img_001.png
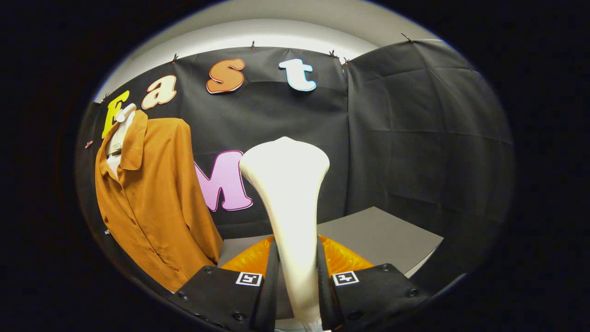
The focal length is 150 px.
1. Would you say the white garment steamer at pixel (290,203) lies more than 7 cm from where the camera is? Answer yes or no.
yes
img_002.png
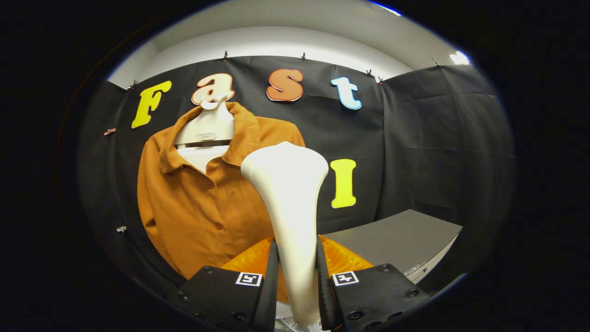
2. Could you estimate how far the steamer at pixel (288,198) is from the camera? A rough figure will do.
12 cm
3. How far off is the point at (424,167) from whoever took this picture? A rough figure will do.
71 cm
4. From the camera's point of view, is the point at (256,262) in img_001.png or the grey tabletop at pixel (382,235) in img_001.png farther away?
the grey tabletop at pixel (382,235) in img_001.png
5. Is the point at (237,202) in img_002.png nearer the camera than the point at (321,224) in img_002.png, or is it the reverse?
the point at (237,202) in img_002.png
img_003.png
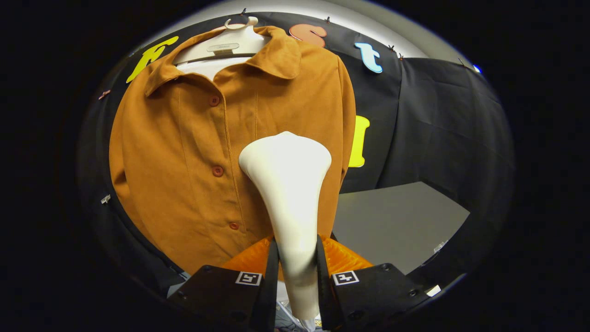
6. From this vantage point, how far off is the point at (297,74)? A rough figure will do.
15 cm
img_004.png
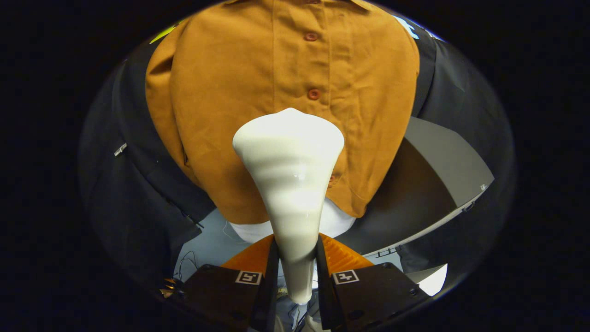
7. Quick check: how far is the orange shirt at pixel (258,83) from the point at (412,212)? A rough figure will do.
32 cm
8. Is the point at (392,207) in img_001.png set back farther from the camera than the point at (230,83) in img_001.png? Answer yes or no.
yes
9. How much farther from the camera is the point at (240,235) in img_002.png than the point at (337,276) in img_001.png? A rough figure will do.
19 cm
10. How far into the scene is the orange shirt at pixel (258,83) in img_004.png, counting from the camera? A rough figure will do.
14 cm
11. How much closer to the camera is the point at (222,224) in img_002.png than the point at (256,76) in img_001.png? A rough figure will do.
36 cm
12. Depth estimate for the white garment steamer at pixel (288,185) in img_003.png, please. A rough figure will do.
12 cm
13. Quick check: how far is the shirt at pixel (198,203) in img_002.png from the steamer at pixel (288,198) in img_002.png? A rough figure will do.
22 cm
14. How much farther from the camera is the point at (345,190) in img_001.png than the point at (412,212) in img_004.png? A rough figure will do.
72 cm
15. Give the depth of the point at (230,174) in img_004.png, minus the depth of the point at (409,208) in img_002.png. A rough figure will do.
-58 cm
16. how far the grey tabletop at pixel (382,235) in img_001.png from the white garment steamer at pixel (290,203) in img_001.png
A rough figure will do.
35 cm
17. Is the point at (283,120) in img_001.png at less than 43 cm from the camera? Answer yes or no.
no
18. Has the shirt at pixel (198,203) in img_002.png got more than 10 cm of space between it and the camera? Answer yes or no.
yes
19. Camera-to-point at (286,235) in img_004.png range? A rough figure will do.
11 cm
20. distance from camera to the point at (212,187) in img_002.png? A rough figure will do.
24 cm
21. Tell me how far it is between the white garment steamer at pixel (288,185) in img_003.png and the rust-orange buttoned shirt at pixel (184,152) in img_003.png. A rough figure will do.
14 cm
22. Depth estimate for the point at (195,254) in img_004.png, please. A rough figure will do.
67 cm
